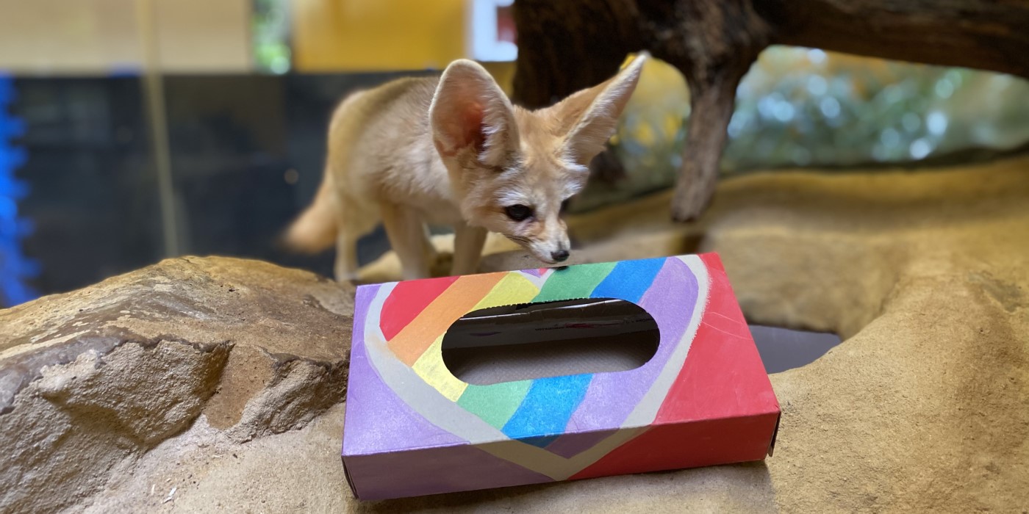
Tell me the distance between the camera and the fennec fox at [455, 169]. Use m.
0.527

Distance from camera: which is greater, the spot at pixel [554, 58] or the rainbow painted box at [553, 411]?
spot at pixel [554, 58]

So how far away from us is the spot at pixel [154, 441] in this picture? Use m.
0.432

